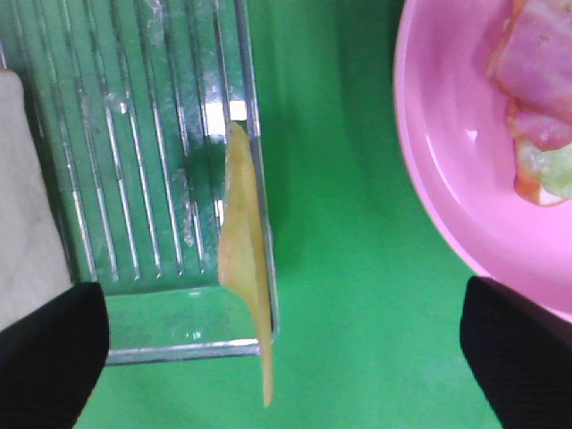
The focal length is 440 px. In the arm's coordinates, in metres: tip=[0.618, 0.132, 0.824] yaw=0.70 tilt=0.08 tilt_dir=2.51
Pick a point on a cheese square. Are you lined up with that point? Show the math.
Cheese square: pixel (244, 240)
Where the gripper would land: (284, 205)
Error right in the picture ≈ -0.018 m
Error up in the picture ≈ -0.009 m
Picture right, in the arm's axes = (cos(yaw), sin(yaw)) = (cos(0.70), sin(0.70)) = (0.765, 0.644)
Picture up, in the arm's axes = (-sin(yaw), cos(yaw)) = (-0.644, 0.765)
Move = error right × picture right + error up × picture up = -0.018 × (0.765, 0.644) + (-0.009) × (-0.644, 0.765) = (-0.008, -0.018) m
Goal = tip + move = (0.618, 0.132) + (-0.008, -0.018) = (0.610, 0.114) m
Length of the move = √((-0.008)² + (-0.018)²) = 0.01970 m
Lined up (within 0.02 m)? 0.01970 < 0.02, so yes
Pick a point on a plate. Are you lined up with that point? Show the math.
Plate: pixel (448, 161)
Where the gripper would land: (284, 205)
Error right in the picture ≈ 0.072 m
Error up in the picture ≈ 0.025 m
Picture right, in the arm's axes = (cos(yaw), sin(yaw)) = (cos(0.70), sin(0.70)) = (0.765, 0.644)
Picture up, in the arm's axes = (-sin(yaw), cos(yaw)) = (-0.644, 0.765)
Move = error right × picture right + error up × picture up = 0.072 × (0.765, 0.644) + 0.025 × (-0.644, 0.765) = (0.039, 0.065) m
Goal = tip + move = (0.618, 0.132) + (0.039, 0.065) = (0.657, 0.197) m
Length of the move = √(0.039² + 0.065²) = 0.076 m
Lined up (within 0.02 m)? 0.076 ≥ 0.02, so no
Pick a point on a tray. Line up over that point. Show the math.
Tray: pixel (135, 178)
Where the gripper would land: (284, 205)
Error right in the picture ≈ -0.071 m
Error up in the picture ≈ 0.012 m
Picture right, in the arm's axes = (cos(yaw), sin(yaw)) = (cos(0.70), sin(0.70)) = (0.765, 0.644)
Picture up, in the arm's axes = (-sin(yaw), cos(yaw)) = (-0.644, 0.765)
Move = error right × picture right + error up × picture up = -0.071 × (0.765, 0.644) + 0.012 × (-0.644, 0.765) = (-0.062, -0.037) m
Goal = tip + move = (0.618, 0.132) + (-0.062, -0.037) = (0.556, 0.095) m
Length of the move = √((-0.062)² + (-0.037)²) = 0.072 m
Lined up before moving (within 0.02 m)? 0.072 ≥ 0.02, so no
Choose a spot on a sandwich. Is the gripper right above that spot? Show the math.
Sandwich: pixel (535, 117)
Where the gripper would land: (284, 205)
Error right in the picture ≈ 0.095 m
Error up in the picture ≈ 0.047 m
Picture right, in the arm's axes = (cos(yaw), sin(yaw)) = (cos(0.70), sin(0.70)) = (0.765, 0.644)
Picture up, in the arm's axes = (-sin(yaw), cos(yaw)) = (-0.644, 0.765)
Move = error right × picture right + error up × picture up = 0.095 × (0.765, 0.644) + 0.047 × (-0.644, 0.765) = (0.042, 0.097) m
Goal = tip + move = (0.618, 0.132) + (0.042, 0.097) = (0.660, 0.229) m
Length of the move = √(0.042² + 0.097²) = 0.106 m
Lined up (within 0.02 m)? 0.106 ≥ 0.02, so no
